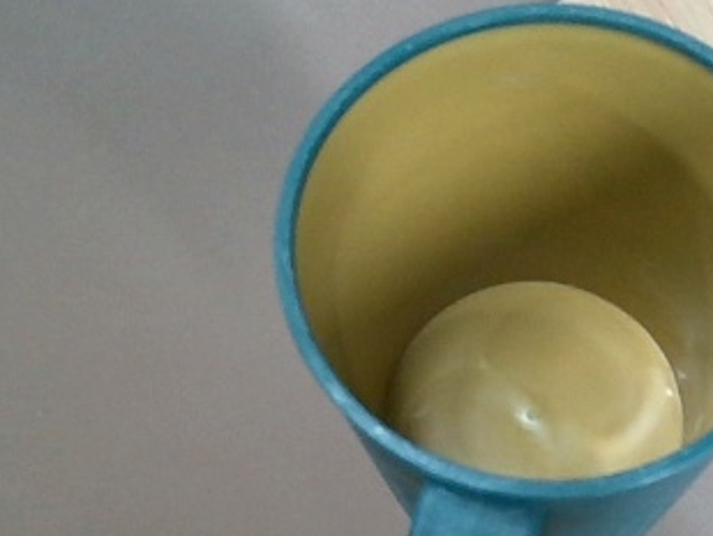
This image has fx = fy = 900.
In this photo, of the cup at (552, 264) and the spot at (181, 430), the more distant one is the spot at (181, 430).
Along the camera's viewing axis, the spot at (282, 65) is 53cm out.
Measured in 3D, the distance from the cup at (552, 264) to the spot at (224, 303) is 35cm.
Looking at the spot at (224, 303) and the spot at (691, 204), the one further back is the spot at (224, 303).
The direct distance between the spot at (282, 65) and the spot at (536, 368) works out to 35cm.
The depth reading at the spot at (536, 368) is 21cm.
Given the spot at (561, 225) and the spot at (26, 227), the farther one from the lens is the spot at (26, 227).
